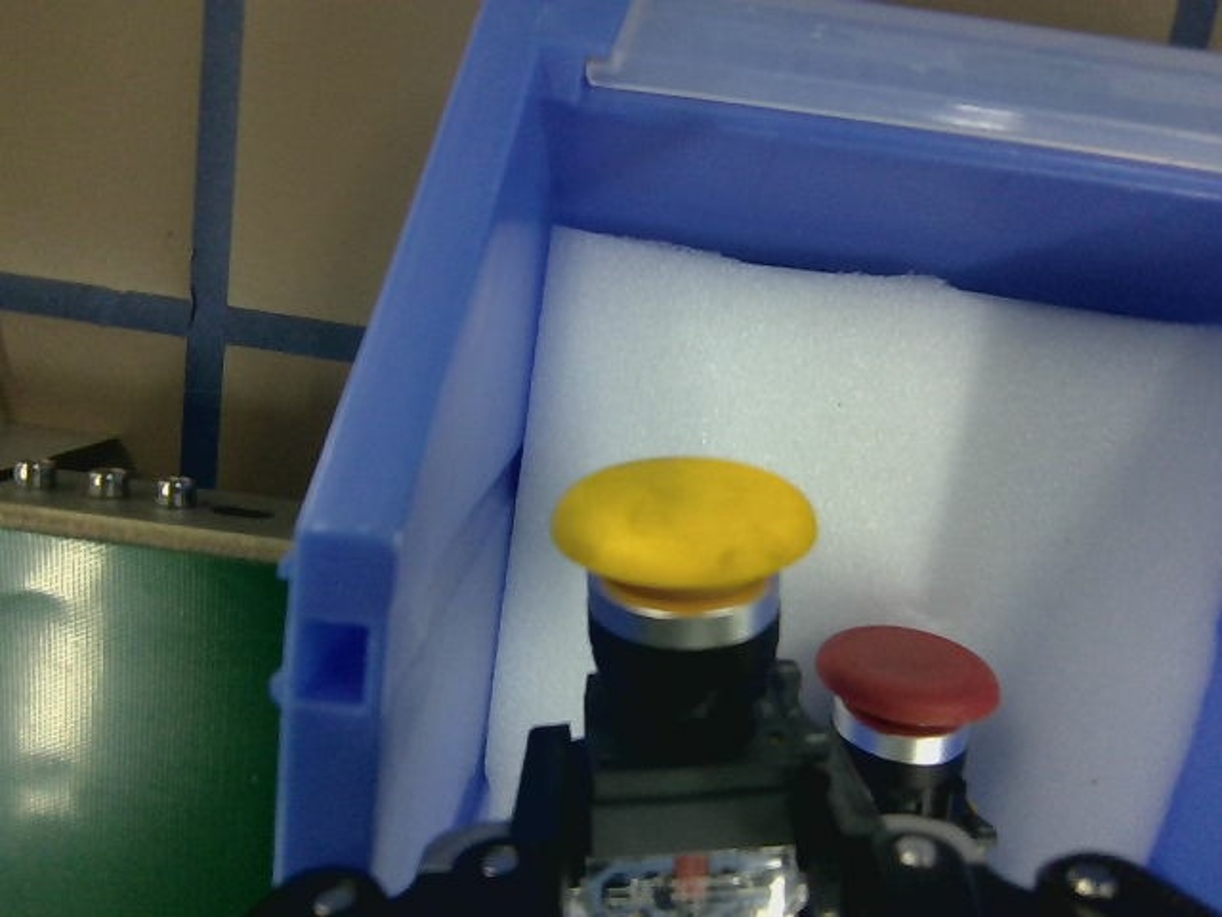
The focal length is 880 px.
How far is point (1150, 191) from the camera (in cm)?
16.6
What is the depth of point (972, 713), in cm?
18.9
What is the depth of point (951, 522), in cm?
21.9
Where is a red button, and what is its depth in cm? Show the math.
Position in the image: (909, 682)
Edges: (817, 666), (999, 697)
Apparent span = √((999 − 817)² + (697 − 666)²) = 185 px
Real span ≈ 3.9 cm
Distance = focal length × real span / apparent span = 880 × 3.9 / 185 = 18.6 cm
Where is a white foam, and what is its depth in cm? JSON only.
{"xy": [1003, 463], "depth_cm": 21.6}
